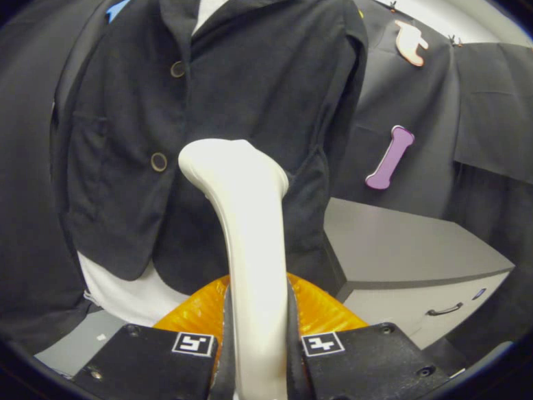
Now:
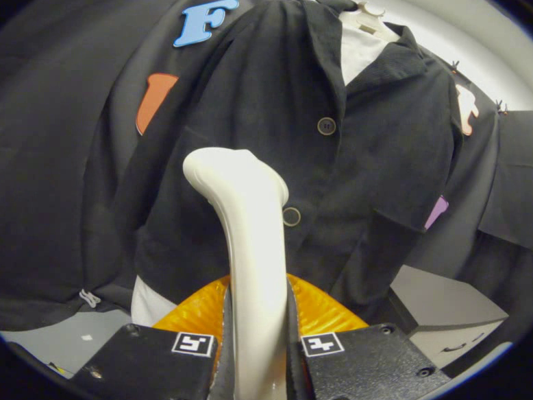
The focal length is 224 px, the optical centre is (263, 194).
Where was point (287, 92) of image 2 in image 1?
[143, 56]
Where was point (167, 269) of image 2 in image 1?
[93, 234]
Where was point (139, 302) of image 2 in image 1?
[91, 273]
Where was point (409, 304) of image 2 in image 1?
[344, 244]
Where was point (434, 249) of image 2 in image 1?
[409, 185]
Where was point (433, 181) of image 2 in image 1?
[325, 95]
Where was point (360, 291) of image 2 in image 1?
hidden
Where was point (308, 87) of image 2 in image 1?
[158, 45]
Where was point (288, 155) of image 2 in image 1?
[147, 107]
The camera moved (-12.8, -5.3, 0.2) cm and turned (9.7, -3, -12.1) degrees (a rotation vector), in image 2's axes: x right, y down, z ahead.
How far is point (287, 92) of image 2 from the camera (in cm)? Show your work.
Same point in image 1: (143, 56)
Lens distortion: too large to triangulate
Depth ~ 23.9 cm
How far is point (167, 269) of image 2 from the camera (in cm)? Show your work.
Same point in image 1: (93, 234)
Lens distortion: too large to triangulate
Depth ~ 25.7 cm
